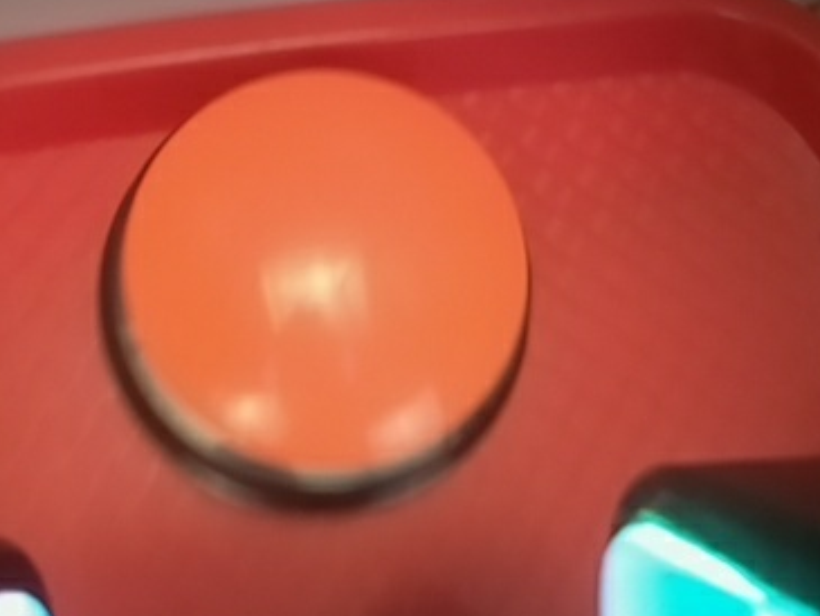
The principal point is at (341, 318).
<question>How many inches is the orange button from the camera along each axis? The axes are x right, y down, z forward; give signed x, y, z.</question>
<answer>(-0.1, -0.4, 5.0)</answer>
